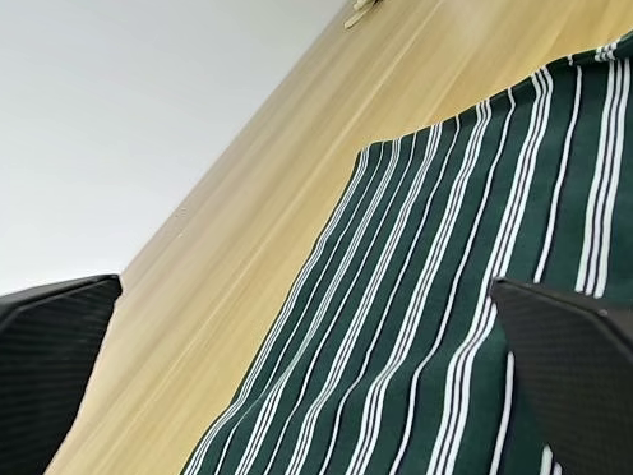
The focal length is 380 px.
lens-to-pixel (398, 88) distance ... 36.8cm
depth of pixel (246, 278) ... 33.4cm
measured depth of pixel (452, 263) ... 19.3cm
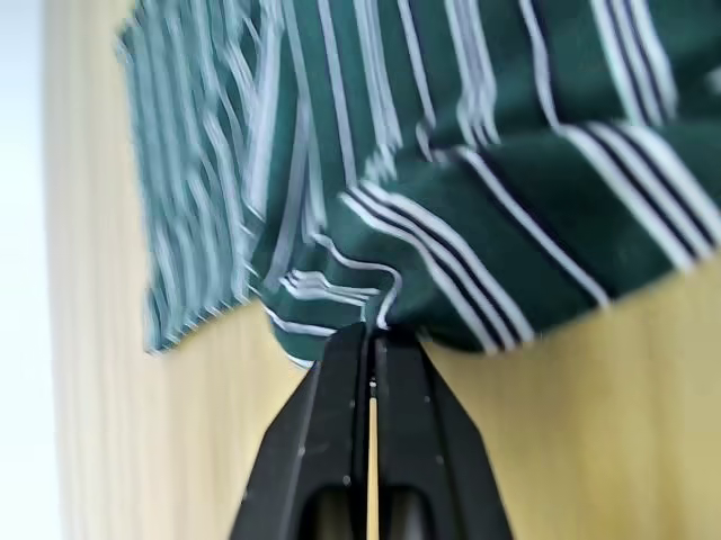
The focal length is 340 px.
lens-to-pixel (264, 168) distance ... 16.4cm
depth of pixel (512, 201) ... 8.9cm
measured depth of pixel (561, 474) ... 9.8cm
